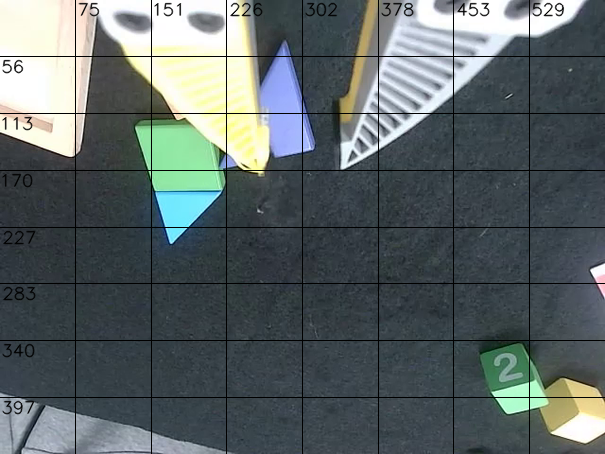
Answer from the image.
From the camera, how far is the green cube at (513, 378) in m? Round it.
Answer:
roughly 0.26 metres
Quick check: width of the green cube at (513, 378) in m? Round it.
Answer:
roughly 0.03 metres
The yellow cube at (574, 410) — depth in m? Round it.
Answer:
roughly 0.27 metres
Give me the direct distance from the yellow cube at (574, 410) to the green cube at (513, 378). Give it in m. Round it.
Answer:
roughly 0.05 metres
